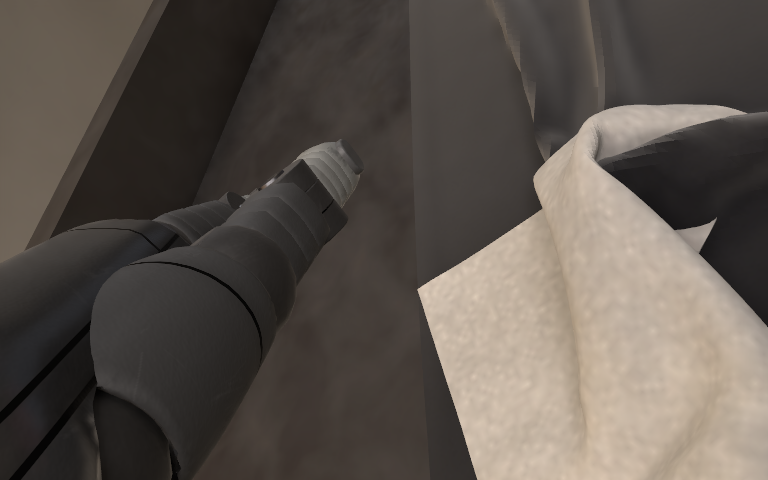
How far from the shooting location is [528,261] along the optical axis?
308mm

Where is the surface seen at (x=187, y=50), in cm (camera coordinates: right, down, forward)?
(-14.5, -14.0, 53.8)

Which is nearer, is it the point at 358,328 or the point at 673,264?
the point at 673,264

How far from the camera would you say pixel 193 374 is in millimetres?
82

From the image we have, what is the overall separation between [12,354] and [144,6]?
0.867 metres

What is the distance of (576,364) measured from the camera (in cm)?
26.9

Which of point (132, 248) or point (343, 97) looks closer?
point (132, 248)

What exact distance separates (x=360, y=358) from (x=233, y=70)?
31.2 cm

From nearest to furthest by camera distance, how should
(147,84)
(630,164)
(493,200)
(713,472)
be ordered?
(713,472) → (630,164) → (493,200) → (147,84)

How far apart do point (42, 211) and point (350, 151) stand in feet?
2.220

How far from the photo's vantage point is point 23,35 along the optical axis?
73.8 centimetres

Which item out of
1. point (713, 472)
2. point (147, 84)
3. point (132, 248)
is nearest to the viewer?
point (132, 248)

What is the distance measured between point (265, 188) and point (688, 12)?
0.868ft

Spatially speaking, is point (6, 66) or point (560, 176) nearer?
point (560, 176)

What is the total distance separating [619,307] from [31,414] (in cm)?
20.4

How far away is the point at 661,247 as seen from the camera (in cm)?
23.4

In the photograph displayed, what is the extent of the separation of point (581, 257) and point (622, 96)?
3.57 inches

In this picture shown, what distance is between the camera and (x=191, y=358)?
3.25 inches

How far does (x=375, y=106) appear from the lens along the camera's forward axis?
1.447ft

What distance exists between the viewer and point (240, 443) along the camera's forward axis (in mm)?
368

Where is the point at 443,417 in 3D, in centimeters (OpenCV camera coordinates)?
(2.4, 7.2, 29.7)

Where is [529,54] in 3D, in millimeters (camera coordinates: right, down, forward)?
(70, -90, 351)

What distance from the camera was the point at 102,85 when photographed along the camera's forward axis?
0.799m
